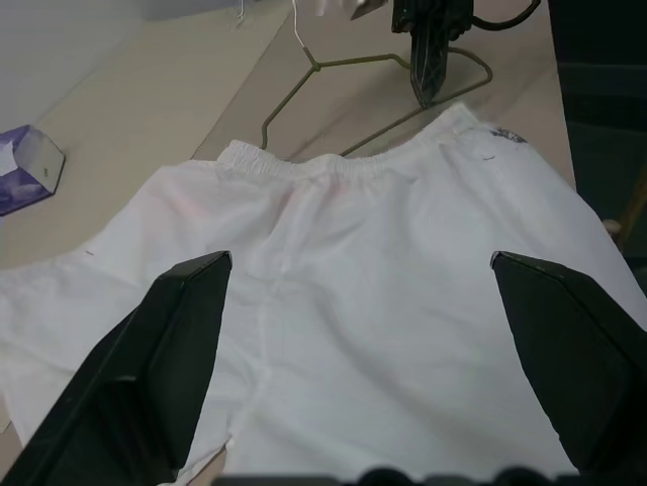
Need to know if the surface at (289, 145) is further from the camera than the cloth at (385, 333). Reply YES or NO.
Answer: YES
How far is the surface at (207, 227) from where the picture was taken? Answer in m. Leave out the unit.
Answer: 0.345
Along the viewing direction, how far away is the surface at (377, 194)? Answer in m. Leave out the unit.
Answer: 0.322
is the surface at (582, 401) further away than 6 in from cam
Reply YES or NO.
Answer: NO
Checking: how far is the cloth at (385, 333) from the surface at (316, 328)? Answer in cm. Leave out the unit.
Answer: 4.4
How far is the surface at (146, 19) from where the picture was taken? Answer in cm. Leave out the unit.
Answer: 89.5
